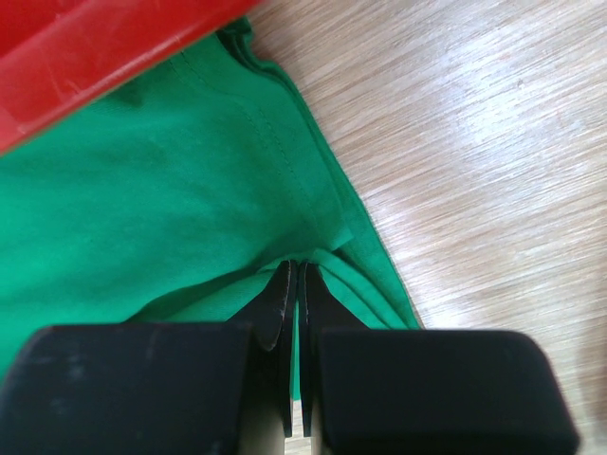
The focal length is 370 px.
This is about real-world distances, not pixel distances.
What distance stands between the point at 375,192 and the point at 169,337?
0.444ft

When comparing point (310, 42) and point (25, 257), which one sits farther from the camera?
point (25, 257)

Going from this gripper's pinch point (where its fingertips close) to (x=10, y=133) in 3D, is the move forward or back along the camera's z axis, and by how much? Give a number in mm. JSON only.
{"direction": "back", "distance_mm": 72}

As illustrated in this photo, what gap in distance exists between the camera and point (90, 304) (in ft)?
0.64

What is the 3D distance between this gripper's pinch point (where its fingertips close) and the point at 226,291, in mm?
48

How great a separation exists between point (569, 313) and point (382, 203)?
0.11m

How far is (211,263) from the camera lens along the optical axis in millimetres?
176

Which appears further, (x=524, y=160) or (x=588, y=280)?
(x=588, y=280)

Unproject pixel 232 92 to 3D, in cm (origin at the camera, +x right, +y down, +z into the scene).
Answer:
(-2.7, -5.0, 13.7)

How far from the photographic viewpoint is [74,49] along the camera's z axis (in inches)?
2.67

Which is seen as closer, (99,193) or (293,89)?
(293,89)

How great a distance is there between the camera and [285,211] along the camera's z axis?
0.536 feet

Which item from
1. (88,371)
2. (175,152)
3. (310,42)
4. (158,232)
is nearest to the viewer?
(88,371)

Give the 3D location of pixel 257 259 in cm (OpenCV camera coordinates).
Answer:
(-2.2, 1.5, 17.5)

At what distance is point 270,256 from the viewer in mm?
174

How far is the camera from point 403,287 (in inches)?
7.07

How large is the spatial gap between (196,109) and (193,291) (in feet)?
0.29

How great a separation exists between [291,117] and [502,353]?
0.12m

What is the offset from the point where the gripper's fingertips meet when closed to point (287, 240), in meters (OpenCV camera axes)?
(-0.005, -0.012, 0.020)

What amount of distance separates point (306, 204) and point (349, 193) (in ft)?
0.06

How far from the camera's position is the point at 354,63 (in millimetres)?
135

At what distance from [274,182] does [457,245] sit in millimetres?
88

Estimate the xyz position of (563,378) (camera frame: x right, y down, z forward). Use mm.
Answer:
(146, 86, 207)

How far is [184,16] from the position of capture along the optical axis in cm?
6.4

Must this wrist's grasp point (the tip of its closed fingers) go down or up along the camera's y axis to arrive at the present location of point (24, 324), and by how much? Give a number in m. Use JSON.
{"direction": "down", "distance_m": 0.039}

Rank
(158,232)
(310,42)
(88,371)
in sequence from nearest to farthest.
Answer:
(88,371)
(310,42)
(158,232)

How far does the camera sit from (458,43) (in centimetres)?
12.8
